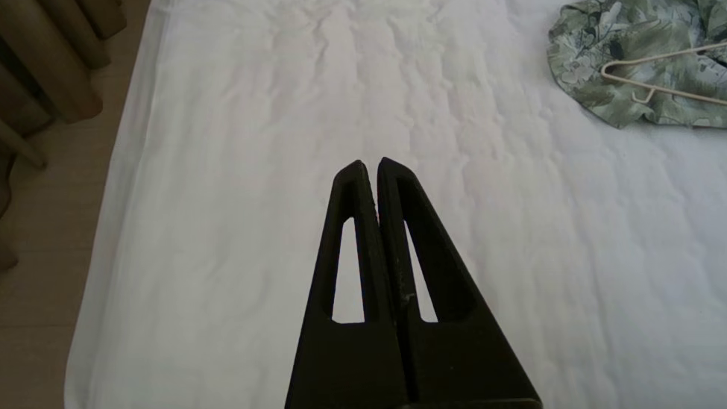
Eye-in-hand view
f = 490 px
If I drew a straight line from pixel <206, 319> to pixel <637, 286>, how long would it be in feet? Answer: 1.6 feet
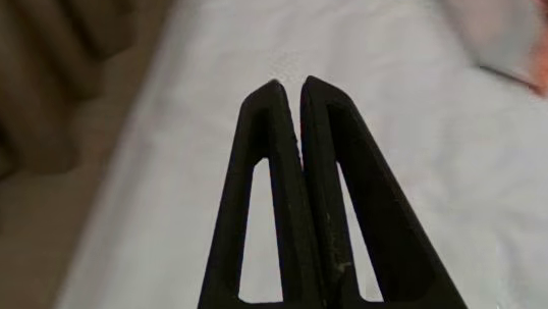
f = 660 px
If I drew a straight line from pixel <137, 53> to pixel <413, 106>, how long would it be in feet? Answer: 3.9 feet
